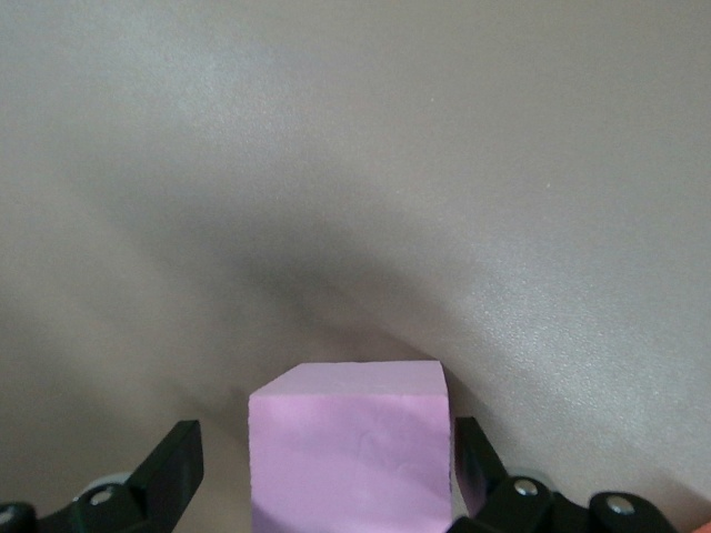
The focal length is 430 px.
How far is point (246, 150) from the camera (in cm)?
20.2
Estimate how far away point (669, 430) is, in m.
0.17
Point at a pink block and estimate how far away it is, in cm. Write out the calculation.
Location: (349, 438)
Edge pixels: (250, 450), (449, 446)
Size in pixels = √((449 − 250)² + (450 − 446)²) = 199 px
Actual size ≈ 5.8 cm
Distance = focal length × actual size / size in pixels = 430 × 5.8 / 199 = 12.5 cm
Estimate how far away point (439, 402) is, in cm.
12.2
